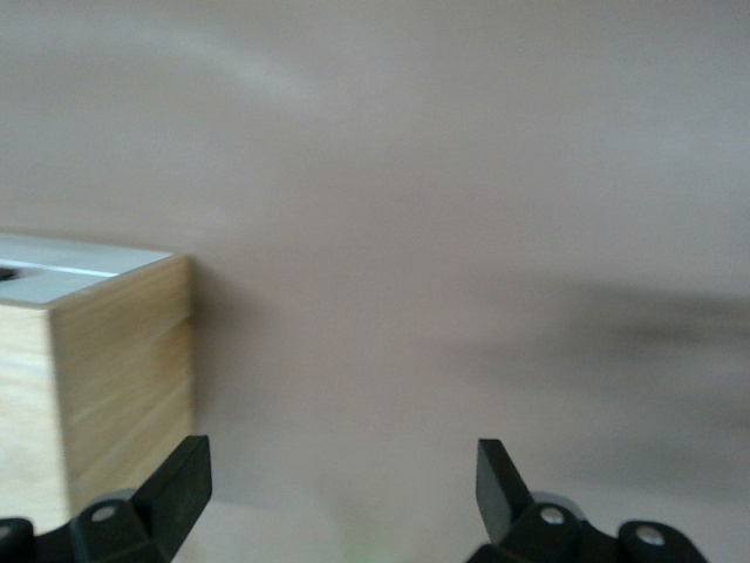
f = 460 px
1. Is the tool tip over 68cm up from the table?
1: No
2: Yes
1
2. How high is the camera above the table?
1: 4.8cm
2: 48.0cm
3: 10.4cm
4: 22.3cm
2
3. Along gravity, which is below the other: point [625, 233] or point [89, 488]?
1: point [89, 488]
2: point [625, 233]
2
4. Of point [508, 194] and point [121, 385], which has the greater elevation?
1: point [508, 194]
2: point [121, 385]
2
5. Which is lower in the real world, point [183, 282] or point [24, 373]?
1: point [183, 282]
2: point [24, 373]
1
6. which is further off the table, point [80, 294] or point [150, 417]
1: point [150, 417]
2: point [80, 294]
2
